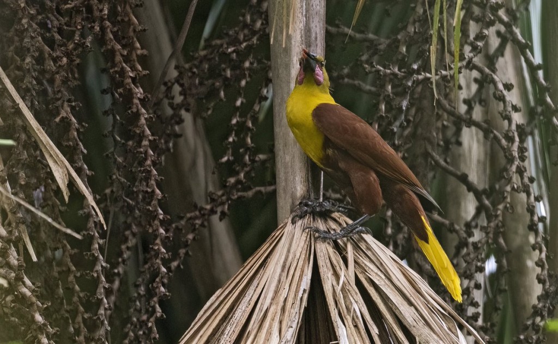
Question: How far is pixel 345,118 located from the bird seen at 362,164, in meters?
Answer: roughly 0.073 meters

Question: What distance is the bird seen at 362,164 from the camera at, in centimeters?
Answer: roughly 123.1 centimeters

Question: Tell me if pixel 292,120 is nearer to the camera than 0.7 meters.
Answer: no

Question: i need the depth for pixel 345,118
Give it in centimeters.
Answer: roughly 122.5 centimeters

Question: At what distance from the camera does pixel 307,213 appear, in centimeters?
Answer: roughly 116.2 centimeters

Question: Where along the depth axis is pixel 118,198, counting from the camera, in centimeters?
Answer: roughly 129.4 centimeters

